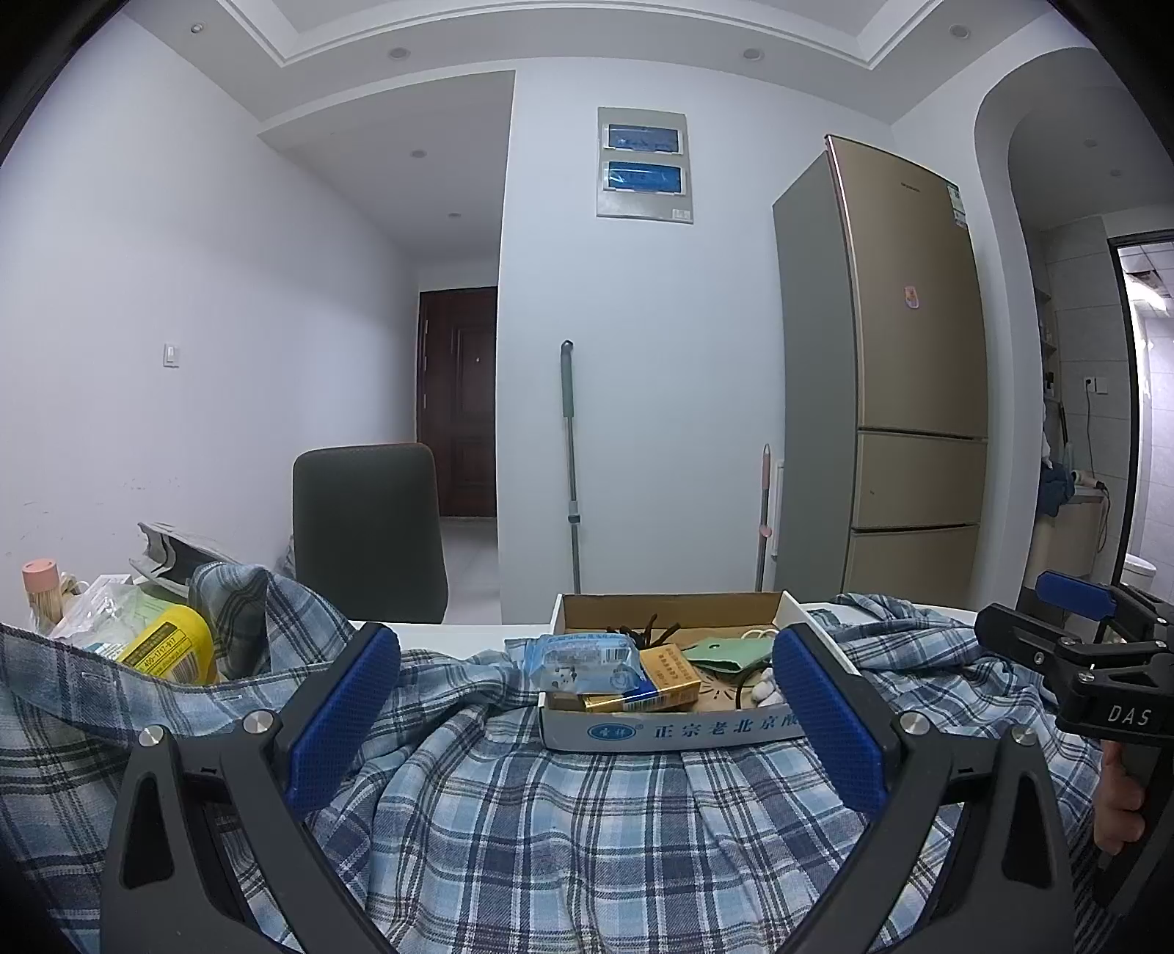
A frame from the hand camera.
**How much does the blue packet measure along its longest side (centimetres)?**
around 8.0 cm

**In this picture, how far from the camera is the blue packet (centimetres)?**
around 29.0 cm

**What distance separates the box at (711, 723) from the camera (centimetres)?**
around 26.6 cm

